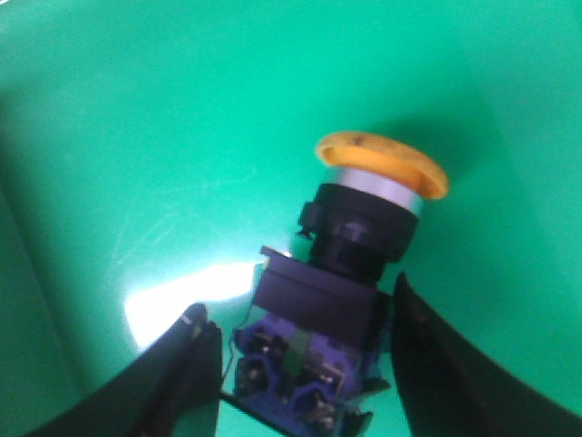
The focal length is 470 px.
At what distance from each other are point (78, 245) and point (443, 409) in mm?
133

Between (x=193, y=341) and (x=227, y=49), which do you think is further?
(x=227, y=49)

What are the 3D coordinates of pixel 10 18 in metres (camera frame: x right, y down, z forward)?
(-0.099, -0.070, 0.167)

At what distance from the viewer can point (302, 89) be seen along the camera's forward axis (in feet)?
0.524

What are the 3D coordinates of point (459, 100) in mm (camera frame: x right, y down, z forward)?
(55, -39, 156)

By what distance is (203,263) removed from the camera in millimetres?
163

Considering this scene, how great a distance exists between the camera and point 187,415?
3.53 inches

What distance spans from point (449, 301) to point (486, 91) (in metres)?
0.069

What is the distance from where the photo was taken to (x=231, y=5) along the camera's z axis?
0.161 metres

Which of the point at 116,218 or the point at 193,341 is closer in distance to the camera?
the point at 193,341

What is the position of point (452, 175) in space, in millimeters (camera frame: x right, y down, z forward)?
(53, -14, 156)

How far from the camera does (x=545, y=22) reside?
0.154m

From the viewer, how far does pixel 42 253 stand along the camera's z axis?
0.167 metres

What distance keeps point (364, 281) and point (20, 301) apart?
0.377ft

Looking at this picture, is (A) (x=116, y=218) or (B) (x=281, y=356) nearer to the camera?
(B) (x=281, y=356)

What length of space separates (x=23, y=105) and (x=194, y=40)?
0.212ft

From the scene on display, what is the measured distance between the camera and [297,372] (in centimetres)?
10.7

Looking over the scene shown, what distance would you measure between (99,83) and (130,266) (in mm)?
64

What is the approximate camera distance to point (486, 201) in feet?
0.508

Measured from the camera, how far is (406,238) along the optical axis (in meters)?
0.118

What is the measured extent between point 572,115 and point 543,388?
0.287ft
